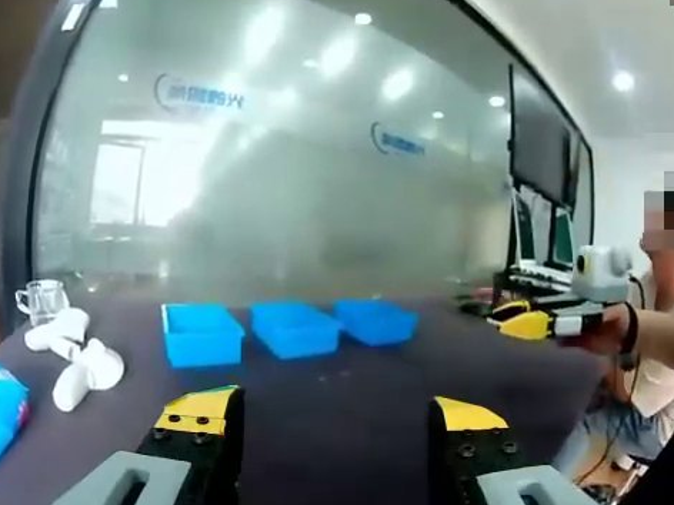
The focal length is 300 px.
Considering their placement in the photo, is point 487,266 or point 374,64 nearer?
point 374,64

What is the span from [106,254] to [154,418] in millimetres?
500

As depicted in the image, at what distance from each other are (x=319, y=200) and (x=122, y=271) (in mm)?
550

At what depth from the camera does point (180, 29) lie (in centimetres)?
55.2

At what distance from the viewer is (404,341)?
1.893 ft

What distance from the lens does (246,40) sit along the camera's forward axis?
2.138 ft

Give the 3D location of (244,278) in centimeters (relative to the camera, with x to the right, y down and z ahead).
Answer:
(-23.4, 6.6, 74.4)

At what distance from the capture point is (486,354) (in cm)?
50.8

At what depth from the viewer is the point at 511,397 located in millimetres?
340

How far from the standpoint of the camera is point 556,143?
866 mm

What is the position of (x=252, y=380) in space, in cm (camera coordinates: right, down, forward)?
(-11.3, 16.8, 36.3)

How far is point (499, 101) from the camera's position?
129.5cm

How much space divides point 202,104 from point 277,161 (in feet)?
0.829

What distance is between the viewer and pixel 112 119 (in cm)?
51.5

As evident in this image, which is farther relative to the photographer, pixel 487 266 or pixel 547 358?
pixel 487 266

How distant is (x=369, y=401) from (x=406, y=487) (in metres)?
0.150

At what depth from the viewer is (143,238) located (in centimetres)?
60.1

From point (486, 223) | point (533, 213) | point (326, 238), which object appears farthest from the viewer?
point (486, 223)

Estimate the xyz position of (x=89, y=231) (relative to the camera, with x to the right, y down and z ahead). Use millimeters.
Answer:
(-572, -56, 524)

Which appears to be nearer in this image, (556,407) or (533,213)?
(556,407)

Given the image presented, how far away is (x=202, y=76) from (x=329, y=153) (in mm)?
416

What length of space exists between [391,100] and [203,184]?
66.9 centimetres

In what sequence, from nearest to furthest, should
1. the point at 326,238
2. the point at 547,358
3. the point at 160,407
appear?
1. the point at 160,407
2. the point at 547,358
3. the point at 326,238
